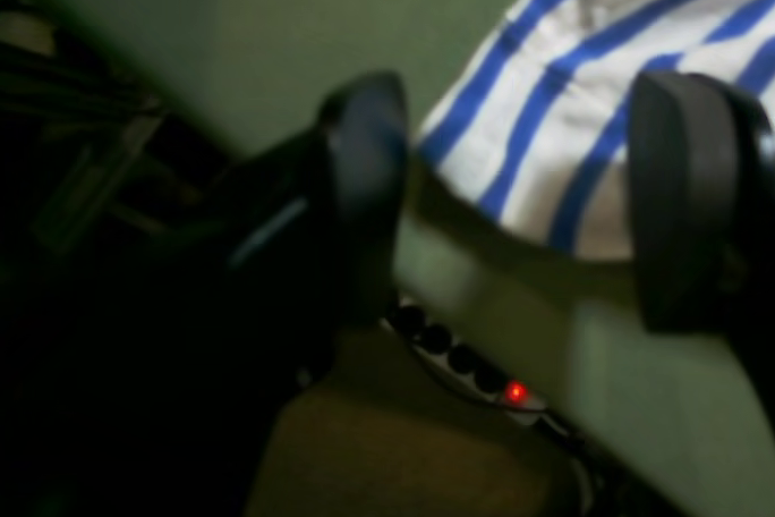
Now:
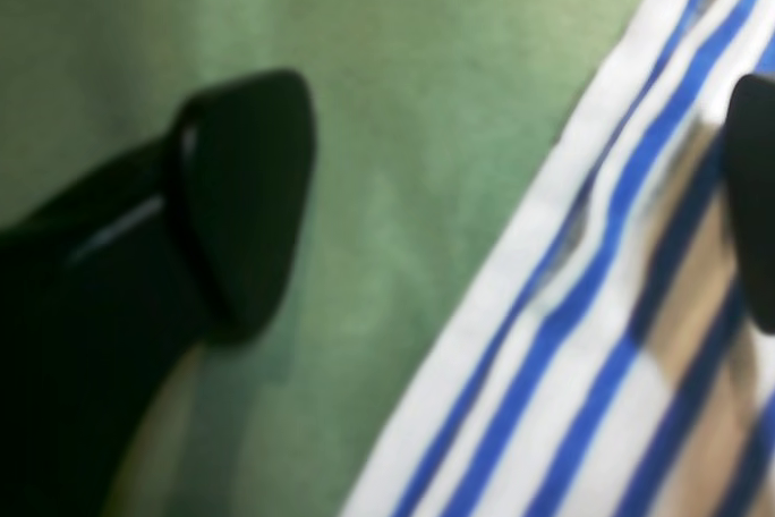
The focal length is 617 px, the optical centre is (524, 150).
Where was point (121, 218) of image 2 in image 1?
on the gripper
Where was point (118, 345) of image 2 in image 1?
on the gripper
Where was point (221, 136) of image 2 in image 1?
on the gripper
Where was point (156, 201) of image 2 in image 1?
on the gripper
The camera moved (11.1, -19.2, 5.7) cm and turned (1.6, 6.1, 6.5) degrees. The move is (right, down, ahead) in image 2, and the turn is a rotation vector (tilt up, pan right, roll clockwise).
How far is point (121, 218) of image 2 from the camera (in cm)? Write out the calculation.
Same point in image 1: it moves with the camera, so can't triangulate
Depth by eye ~ 6.5 cm
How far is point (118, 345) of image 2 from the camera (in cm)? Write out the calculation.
Same point in image 1: it moves with the camera, so can't triangulate
Depth by eye ~ 6.6 cm
